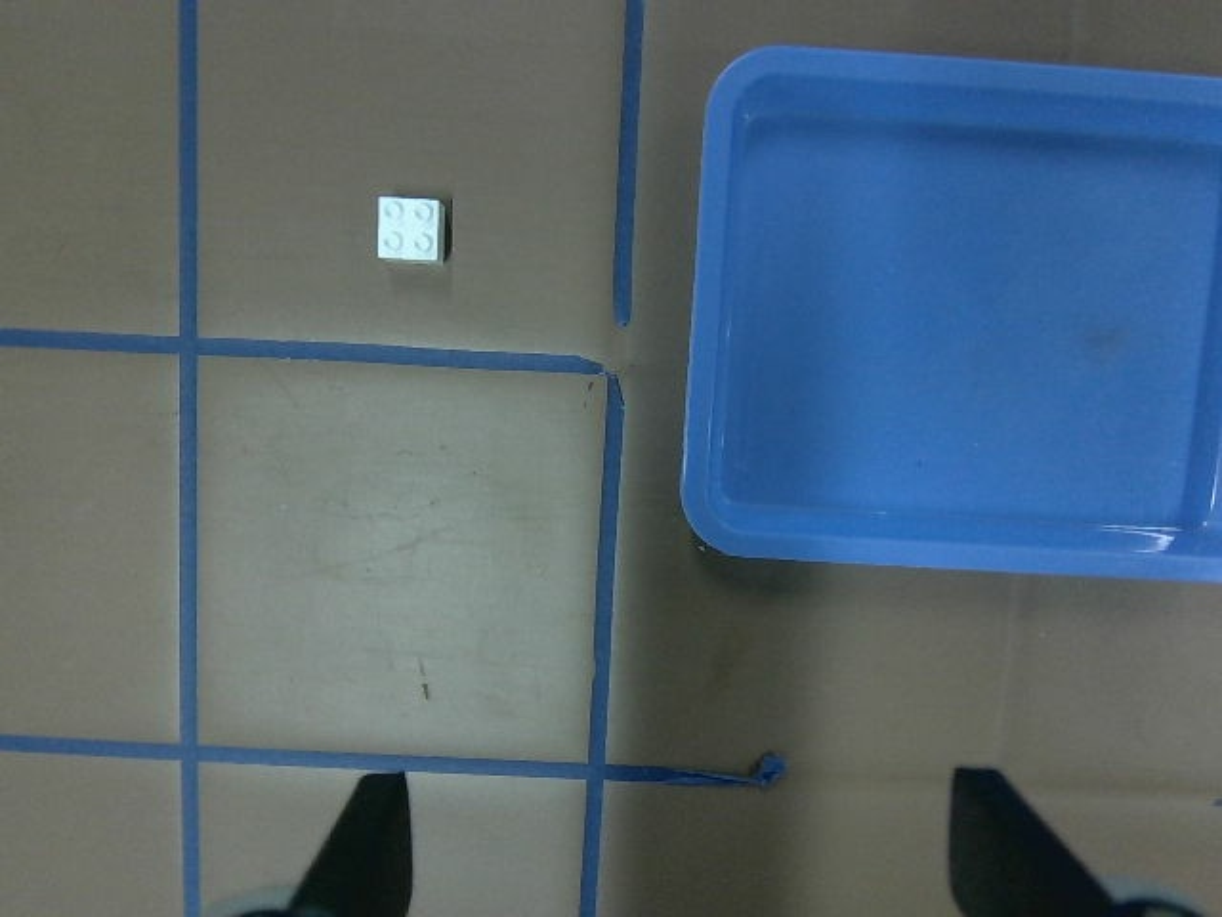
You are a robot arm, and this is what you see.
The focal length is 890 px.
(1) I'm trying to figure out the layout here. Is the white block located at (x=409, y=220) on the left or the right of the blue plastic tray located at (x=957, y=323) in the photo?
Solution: Left.
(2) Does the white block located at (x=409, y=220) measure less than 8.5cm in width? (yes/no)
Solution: Yes.
